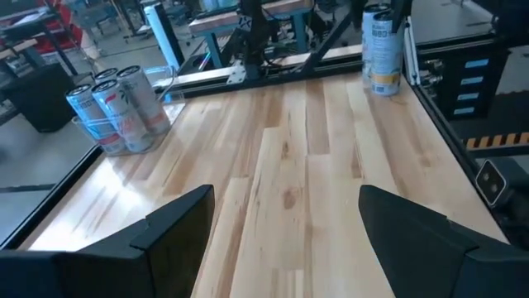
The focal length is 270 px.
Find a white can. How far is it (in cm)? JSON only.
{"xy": [107, 74], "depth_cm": 59.6}
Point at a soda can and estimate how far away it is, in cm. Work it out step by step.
Location: (109, 95)
Edges: (101, 83), (145, 149)
Size in pixels = sqrt((145 - 101)^2 + (149 - 83)^2) = 79 px
True size ≈ 16.0 cm
Distance from the camera = focal length * true size / size in pixels = 270 * 16.0 / 79 = 54.7 cm
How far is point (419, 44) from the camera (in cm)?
68.1
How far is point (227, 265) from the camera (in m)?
0.352
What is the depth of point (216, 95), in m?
0.769
